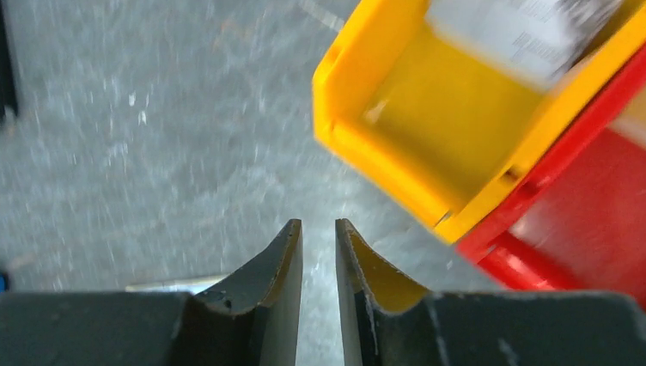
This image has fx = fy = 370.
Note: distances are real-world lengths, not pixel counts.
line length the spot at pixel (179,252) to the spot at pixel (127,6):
257 mm.
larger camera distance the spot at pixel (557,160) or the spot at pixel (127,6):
The spot at pixel (127,6).
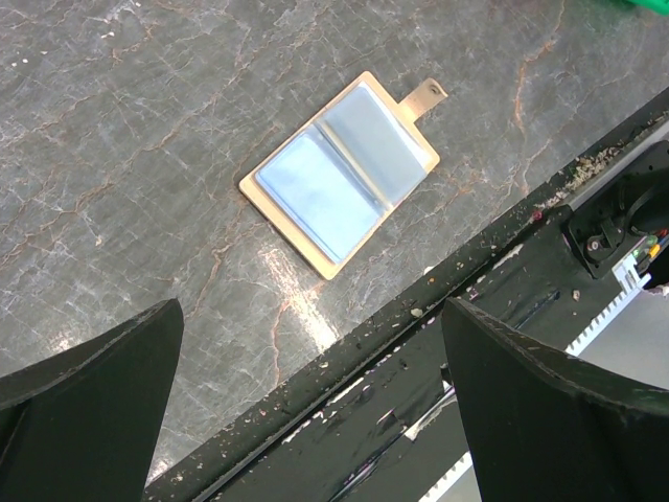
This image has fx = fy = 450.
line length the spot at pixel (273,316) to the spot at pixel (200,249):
75 mm.
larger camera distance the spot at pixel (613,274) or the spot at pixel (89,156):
The spot at pixel (613,274).
